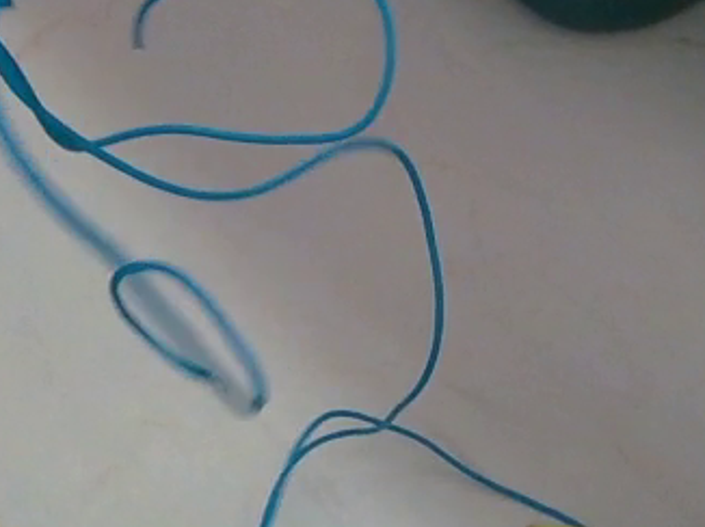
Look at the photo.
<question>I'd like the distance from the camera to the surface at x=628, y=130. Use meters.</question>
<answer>The surface at x=628, y=130 sits about 0.318m away.</answer>
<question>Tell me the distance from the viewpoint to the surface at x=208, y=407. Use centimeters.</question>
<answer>Its depth is about 27.9cm.</answer>
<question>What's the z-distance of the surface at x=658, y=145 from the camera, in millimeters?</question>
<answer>It's about 312mm away.</answer>
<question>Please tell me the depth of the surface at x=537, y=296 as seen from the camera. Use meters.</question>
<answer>It's roughly 0.287m from the lens.</answer>
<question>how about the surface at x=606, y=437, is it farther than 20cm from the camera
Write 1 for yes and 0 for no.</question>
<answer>1</answer>
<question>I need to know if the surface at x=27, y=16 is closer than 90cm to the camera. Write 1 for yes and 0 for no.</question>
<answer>1</answer>
